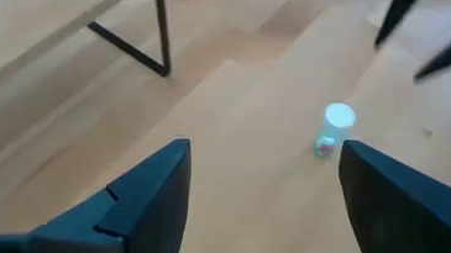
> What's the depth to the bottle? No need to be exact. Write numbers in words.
thirty-six centimetres
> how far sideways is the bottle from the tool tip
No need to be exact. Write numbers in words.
right: eight centimetres
